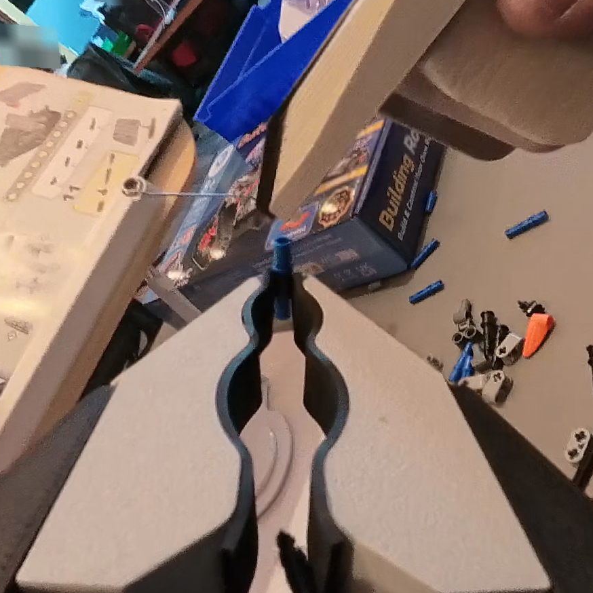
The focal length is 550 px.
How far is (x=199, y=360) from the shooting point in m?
0.100

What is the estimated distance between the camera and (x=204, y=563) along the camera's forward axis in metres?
0.065

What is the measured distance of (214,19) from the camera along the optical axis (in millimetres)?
2621

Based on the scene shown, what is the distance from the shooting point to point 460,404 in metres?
0.090

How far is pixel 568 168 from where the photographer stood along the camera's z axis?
1.059 ft

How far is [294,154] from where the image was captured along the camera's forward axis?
0.419ft

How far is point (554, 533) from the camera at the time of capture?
68 millimetres

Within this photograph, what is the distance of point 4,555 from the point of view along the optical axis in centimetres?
6.4
